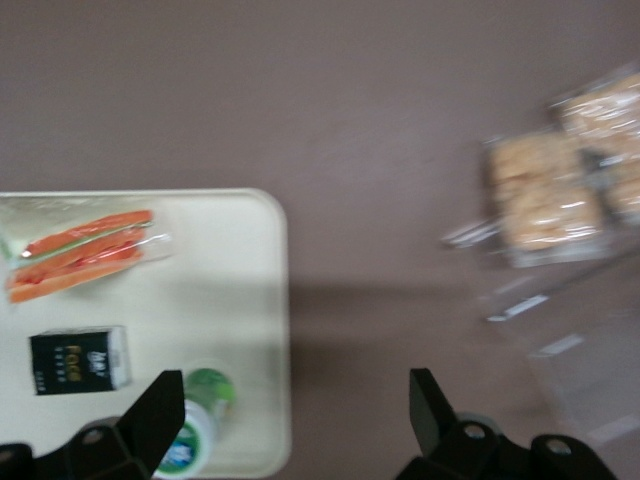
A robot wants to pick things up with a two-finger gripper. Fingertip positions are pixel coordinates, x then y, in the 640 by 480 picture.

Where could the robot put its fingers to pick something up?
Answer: [[84, 316], [91, 394]]

